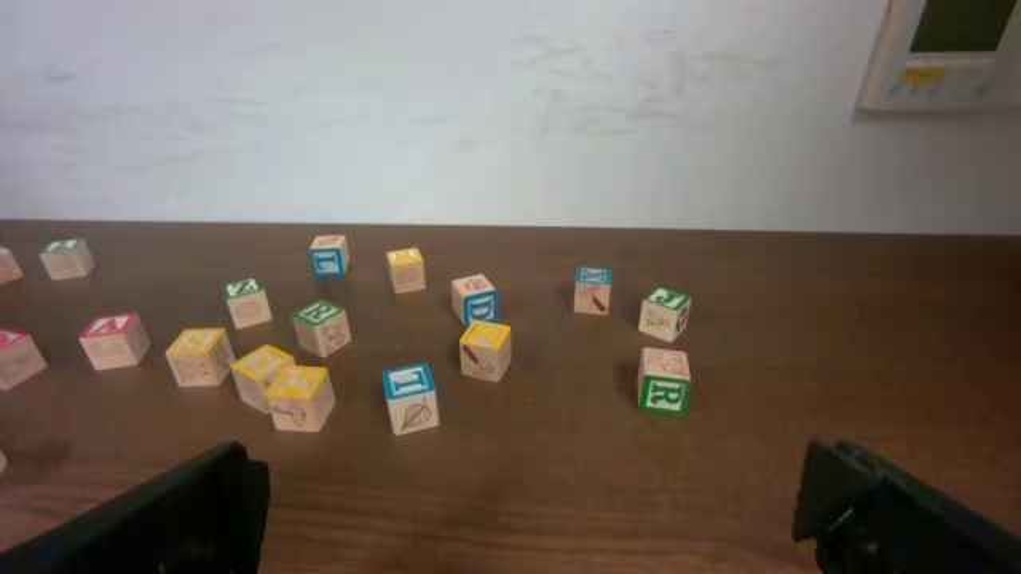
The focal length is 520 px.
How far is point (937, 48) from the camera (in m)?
0.500
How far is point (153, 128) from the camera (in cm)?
59.8
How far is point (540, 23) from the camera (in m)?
0.524
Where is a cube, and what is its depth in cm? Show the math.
Location: (409, 385)
Opposite edges: (405, 368), (417, 429)
Apparent size = sqrt((417 - 405)^2 + (429 - 368)^2) = 62 px
Actual size ≈ 4.0 cm
Depth = focal length * actual size / apparent size = 520 * 4.0 / 62 = 33.5 cm
